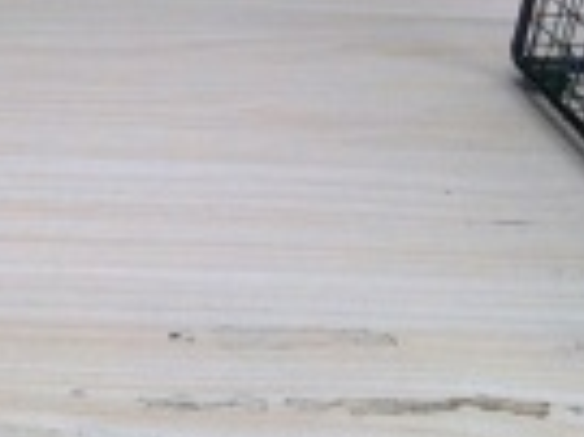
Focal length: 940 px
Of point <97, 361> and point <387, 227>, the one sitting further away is point <387, 227>.
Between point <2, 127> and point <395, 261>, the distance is 145 millimetres.
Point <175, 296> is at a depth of 255 millimetres.
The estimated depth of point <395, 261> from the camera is 285 millimetres.
